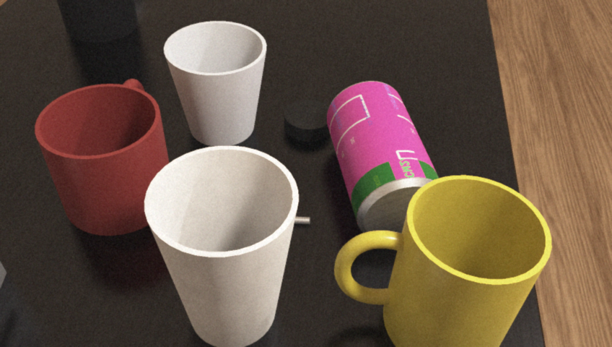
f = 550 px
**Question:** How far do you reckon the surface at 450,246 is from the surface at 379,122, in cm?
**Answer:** 10.5

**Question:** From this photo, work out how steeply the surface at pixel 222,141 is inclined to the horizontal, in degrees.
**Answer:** 81

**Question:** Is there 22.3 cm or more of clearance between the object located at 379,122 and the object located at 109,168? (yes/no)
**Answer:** no

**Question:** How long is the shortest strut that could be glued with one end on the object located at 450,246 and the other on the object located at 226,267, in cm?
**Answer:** 2.9

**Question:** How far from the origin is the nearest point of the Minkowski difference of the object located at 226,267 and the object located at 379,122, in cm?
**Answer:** 6.9

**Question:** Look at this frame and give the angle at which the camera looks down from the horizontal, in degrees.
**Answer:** 44

